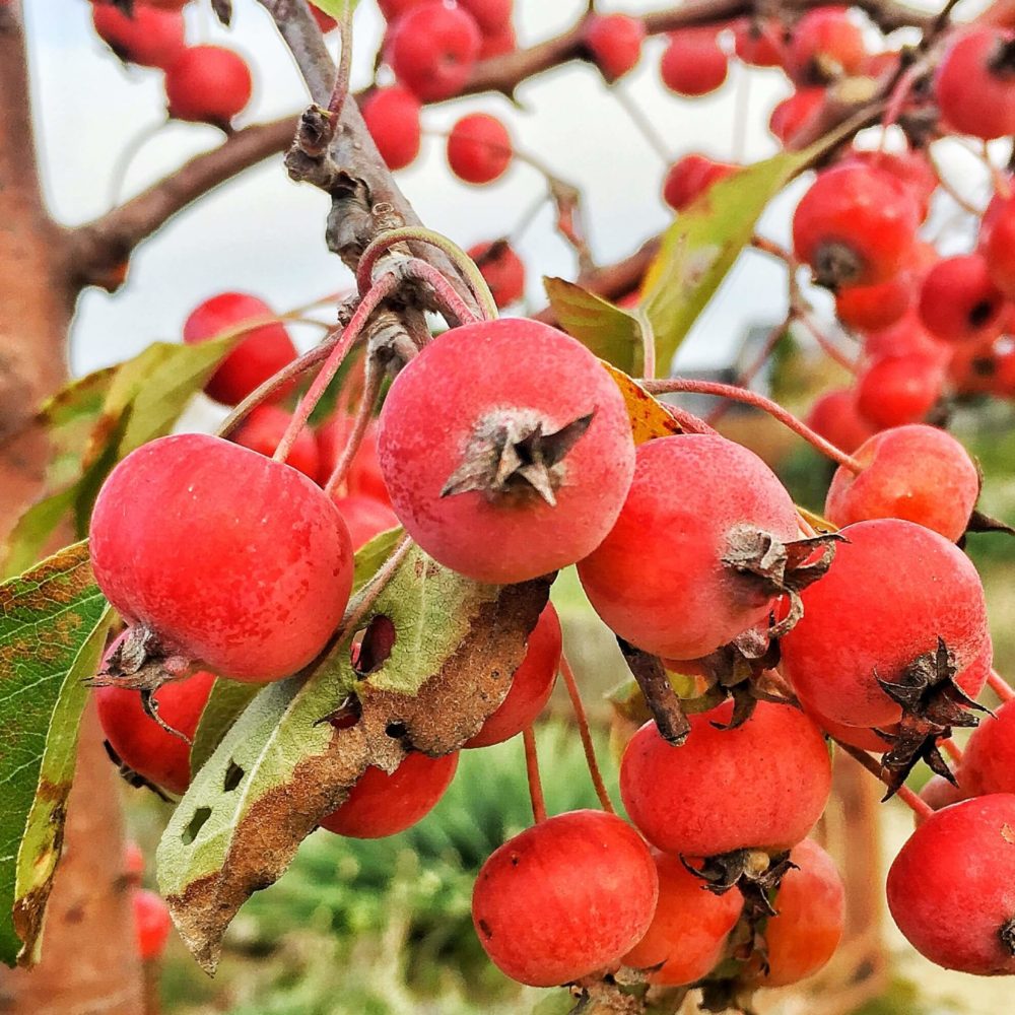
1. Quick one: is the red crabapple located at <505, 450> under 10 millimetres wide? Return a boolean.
False
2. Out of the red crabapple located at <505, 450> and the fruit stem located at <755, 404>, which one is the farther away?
The fruit stem.
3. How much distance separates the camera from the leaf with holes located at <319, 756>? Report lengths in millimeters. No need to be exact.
169 millimetres.
